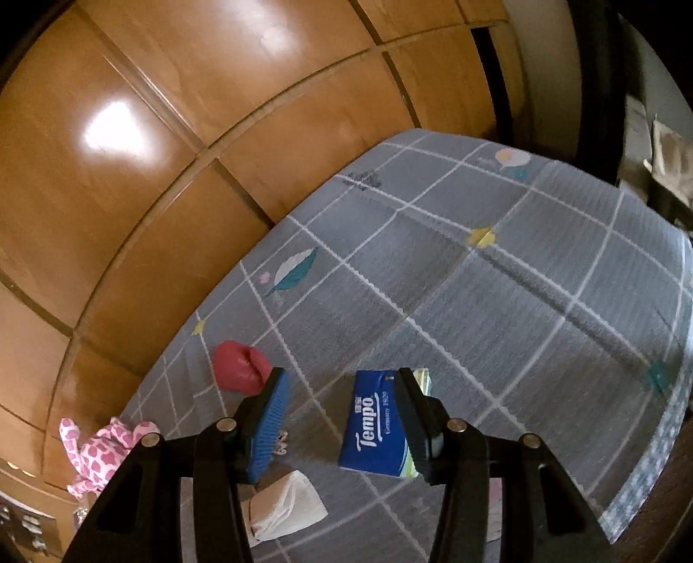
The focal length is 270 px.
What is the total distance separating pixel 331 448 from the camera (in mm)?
187

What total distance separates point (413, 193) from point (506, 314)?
0.189 m

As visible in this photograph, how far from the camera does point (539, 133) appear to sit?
2.123 feet

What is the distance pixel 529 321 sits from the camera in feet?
0.534

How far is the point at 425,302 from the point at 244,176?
1.071 feet

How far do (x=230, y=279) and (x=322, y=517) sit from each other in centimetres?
34.1

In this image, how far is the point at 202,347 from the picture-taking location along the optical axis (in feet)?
1.078

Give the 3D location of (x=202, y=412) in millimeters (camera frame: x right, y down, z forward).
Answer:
(-165, 133, 268)

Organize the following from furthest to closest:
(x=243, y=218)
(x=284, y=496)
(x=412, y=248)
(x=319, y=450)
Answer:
1. (x=243, y=218)
2. (x=412, y=248)
3. (x=319, y=450)
4. (x=284, y=496)

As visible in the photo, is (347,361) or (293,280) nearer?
(347,361)

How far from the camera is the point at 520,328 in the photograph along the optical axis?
0.165 metres

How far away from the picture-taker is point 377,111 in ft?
1.335

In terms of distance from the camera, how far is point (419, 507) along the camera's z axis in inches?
5.23

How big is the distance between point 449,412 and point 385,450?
0.172 ft

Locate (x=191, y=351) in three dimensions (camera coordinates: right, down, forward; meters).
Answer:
(-0.215, 0.071, 0.337)

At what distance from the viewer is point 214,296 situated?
38.1cm

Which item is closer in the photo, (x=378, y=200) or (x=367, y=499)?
(x=367, y=499)
